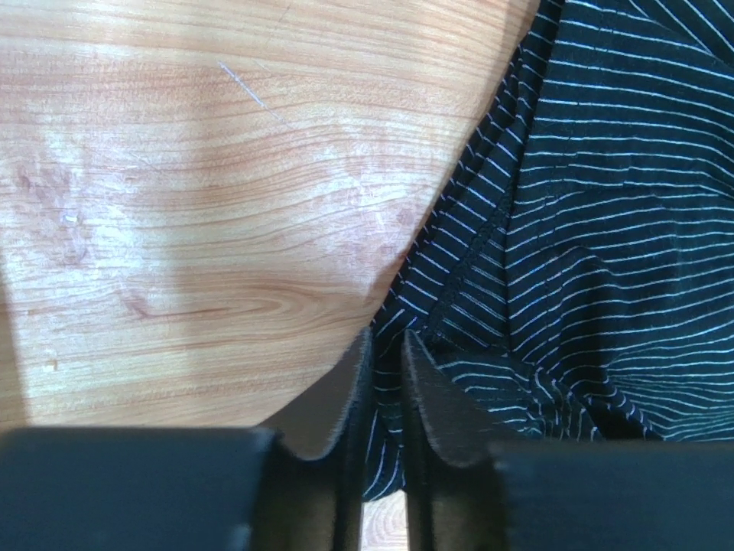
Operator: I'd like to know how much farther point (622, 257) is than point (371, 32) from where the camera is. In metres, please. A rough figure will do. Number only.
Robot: 0.03
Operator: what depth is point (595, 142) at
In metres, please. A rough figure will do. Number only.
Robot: 0.16
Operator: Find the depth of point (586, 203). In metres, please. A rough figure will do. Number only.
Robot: 0.16
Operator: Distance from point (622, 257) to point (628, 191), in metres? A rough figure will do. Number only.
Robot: 0.02
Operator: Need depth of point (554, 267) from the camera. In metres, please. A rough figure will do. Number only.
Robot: 0.16
